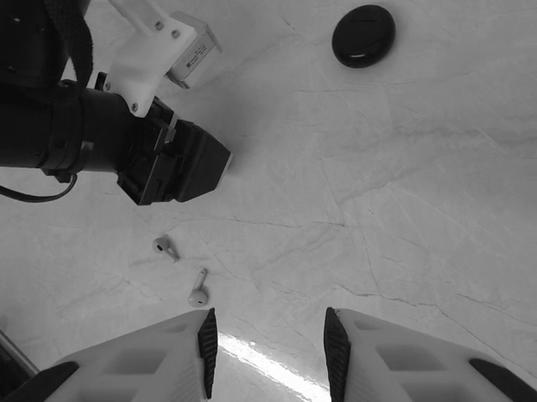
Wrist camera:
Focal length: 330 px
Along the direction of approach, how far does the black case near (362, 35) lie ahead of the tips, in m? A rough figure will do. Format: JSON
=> {"estimate_m": 0.22}
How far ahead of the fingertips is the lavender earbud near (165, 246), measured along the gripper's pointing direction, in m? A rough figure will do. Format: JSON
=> {"estimate_m": 0.20}
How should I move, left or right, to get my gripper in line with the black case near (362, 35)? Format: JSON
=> {"estimate": "right"}
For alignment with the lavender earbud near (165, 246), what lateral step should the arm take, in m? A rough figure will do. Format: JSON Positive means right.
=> {"right_m": -0.10}
